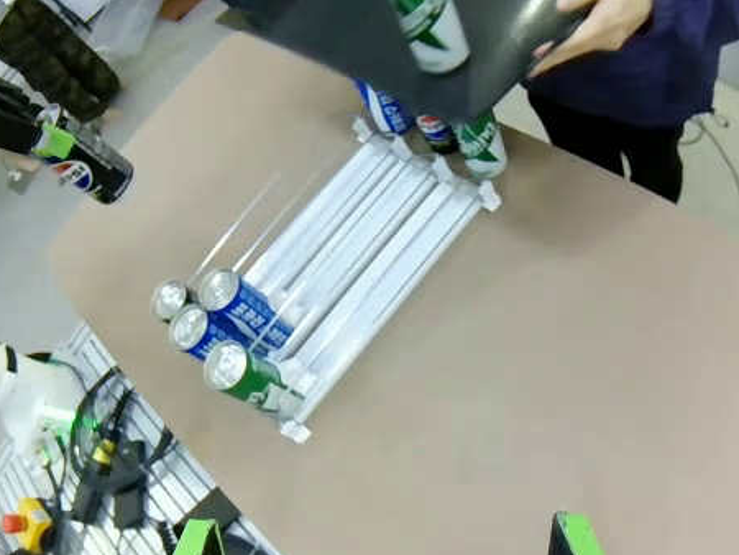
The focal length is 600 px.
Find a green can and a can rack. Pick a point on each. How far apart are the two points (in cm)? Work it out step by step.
Green can: at (237, 371), depth ≈ 58.2 cm
Can rack: at (360, 245), depth ≈ 75.2 cm
Offset in the image plane ≈ 18.9 cm
Depth offset = 75.2 - 58.2 = 17.0 cm
Total distance = √(offset in the image plane² + depth offset²) = √(18.9² + 17.0²) = 25.4 cm
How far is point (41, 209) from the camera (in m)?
2.683
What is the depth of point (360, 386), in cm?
69.1
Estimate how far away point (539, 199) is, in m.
0.700
